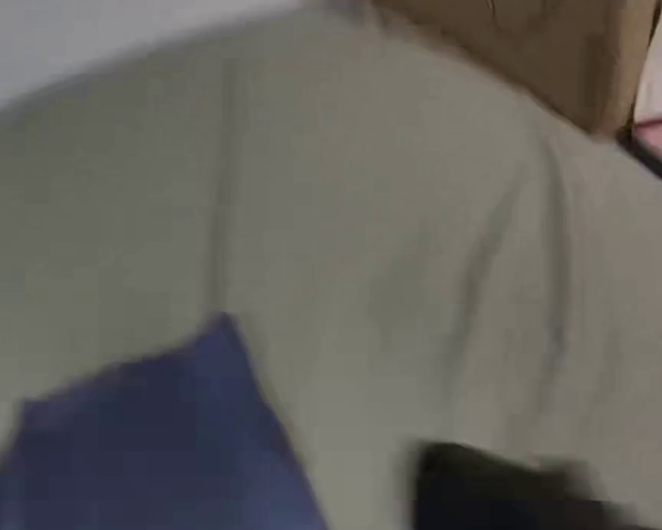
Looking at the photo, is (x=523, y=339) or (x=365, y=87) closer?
(x=523, y=339)

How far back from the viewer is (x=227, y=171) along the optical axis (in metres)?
0.393

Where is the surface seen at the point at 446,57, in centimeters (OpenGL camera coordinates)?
(16.9, 26.9, -54.2)

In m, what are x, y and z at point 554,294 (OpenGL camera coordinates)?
(0.161, -0.021, -0.291)

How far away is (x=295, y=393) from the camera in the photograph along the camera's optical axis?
249 mm

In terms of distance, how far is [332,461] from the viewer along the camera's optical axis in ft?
0.731

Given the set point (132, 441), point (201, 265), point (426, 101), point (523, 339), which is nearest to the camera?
point (132, 441)

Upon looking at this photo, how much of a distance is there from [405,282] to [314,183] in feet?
0.415

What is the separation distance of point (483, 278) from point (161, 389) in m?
0.227

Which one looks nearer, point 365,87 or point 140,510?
point 140,510

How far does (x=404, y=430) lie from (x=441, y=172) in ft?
0.749

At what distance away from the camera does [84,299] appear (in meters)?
0.296

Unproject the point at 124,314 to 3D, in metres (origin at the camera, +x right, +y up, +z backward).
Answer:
(-0.147, -0.037, -0.287)

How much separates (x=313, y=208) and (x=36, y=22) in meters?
0.654

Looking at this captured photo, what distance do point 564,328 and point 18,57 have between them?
2.899ft

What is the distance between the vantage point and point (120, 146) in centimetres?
44.6

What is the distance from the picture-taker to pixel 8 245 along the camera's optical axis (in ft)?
1.130

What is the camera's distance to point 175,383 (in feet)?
0.819

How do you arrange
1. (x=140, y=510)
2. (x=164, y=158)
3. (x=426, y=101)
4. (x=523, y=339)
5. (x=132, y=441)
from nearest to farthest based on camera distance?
(x=140, y=510) < (x=132, y=441) < (x=523, y=339) < (x=164, y=158) < (x=426, y=101)

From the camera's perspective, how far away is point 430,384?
0.252m

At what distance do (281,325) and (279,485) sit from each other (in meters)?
0.103

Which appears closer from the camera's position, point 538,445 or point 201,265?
point 538,445

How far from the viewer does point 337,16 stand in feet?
2.239
